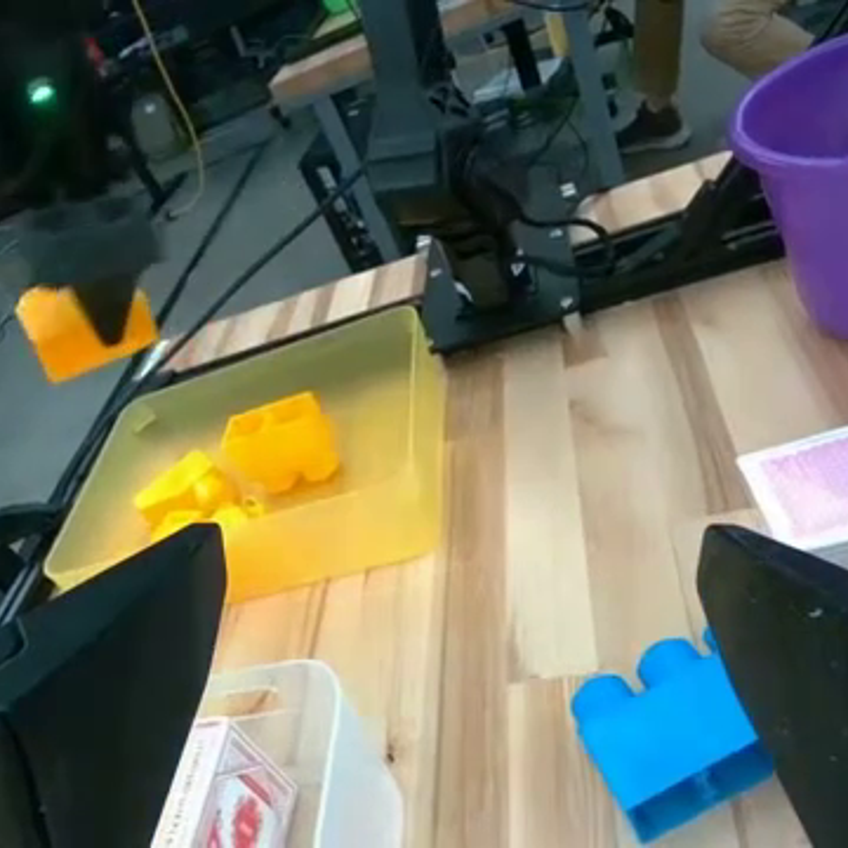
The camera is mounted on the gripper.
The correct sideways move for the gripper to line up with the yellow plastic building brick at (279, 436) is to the left.
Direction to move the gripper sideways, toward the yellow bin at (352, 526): left.
